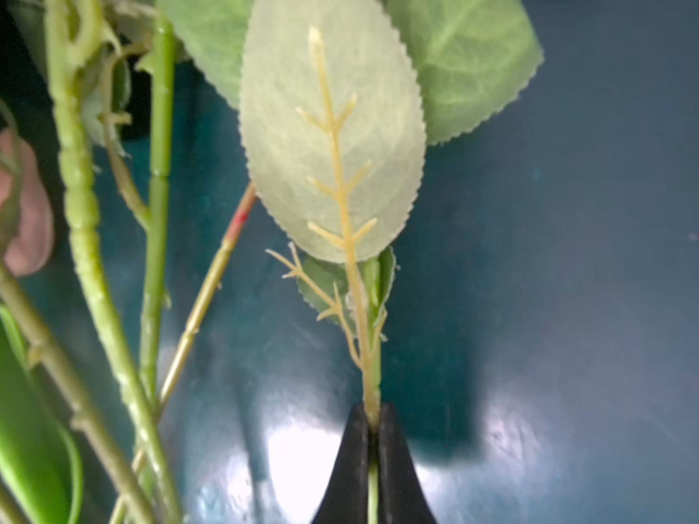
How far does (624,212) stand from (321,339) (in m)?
0.102

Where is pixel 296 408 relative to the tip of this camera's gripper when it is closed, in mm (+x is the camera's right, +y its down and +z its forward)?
(-24, -1, 9)

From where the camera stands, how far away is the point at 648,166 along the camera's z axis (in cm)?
8.2

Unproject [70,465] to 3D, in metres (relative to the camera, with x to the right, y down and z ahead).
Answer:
(-0.100, 0.068, 0.112)

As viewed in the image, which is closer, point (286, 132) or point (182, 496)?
point (286, 132)

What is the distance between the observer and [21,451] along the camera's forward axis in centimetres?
9.6

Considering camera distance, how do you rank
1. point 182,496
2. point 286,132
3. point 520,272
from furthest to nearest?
point 182,496, point 520,272, point 286,132

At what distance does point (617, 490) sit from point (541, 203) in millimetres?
89

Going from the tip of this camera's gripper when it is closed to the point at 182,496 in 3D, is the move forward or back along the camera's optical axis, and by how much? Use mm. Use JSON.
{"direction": "forward", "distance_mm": 19}

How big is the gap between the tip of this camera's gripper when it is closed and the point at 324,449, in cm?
2.0

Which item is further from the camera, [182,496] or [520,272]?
[182,496]

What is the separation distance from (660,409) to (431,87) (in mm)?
114

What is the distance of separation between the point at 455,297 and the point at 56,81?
0.417 ft

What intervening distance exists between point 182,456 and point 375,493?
3.06 inches

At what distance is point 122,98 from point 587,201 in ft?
0.491

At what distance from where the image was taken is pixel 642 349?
86 millimetres

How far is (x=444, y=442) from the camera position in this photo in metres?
0.098

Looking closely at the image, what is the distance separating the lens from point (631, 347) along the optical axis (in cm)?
8.7

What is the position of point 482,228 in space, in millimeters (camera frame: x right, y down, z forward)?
(42, -10, 91)

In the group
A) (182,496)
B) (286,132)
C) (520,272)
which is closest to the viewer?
(286,132)

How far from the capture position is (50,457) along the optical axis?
10.4cm

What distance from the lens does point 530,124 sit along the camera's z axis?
0.284 ft

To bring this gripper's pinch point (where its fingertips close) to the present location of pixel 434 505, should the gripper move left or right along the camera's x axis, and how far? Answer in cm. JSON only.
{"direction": "right", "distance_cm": 2.3}

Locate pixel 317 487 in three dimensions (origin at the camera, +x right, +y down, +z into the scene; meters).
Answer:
(-0.011, 0.074, 0.106)

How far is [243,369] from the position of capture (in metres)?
0.107

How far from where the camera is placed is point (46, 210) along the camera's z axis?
10.8 cm

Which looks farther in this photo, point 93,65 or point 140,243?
point 140,243
